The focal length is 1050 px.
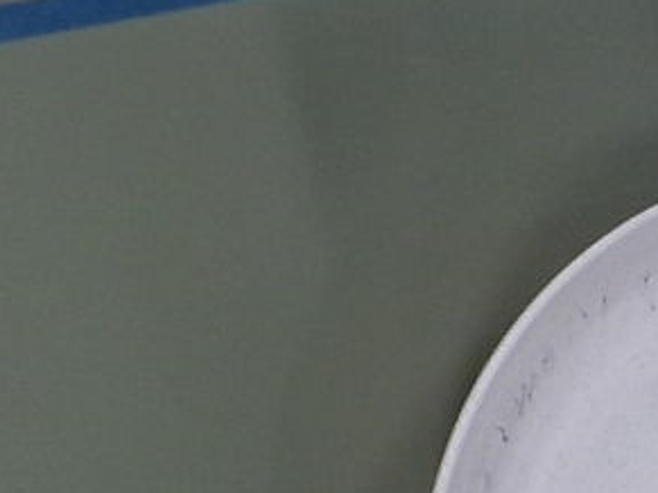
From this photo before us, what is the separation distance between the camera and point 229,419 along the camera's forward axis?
276 mm

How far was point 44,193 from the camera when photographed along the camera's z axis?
26.7cm

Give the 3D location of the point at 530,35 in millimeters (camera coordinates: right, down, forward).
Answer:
(56, -59, 296)

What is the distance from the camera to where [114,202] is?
27.1 cm

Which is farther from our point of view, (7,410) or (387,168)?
(387,168)

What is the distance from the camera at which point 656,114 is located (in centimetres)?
30.4

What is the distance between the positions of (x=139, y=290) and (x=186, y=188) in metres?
0.029

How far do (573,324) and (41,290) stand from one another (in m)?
0.139

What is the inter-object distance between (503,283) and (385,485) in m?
0.063

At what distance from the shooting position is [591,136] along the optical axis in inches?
11.80

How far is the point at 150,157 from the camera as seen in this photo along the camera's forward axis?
0.895ft

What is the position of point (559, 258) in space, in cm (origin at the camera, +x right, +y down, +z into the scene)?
(6.4, 0.3, 29.7)

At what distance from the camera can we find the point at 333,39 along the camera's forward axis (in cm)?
28.4

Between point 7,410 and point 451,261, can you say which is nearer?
point 7,410

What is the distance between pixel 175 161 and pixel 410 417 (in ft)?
0.306

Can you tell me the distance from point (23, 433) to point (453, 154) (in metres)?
0.136

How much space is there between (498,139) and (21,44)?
0.131 metres

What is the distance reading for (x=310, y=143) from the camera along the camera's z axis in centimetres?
28.2

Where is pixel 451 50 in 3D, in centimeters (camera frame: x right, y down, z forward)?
(3.4, -5.4, 29.1)

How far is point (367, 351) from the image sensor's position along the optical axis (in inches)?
11.21

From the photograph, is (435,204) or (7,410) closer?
(7,410)
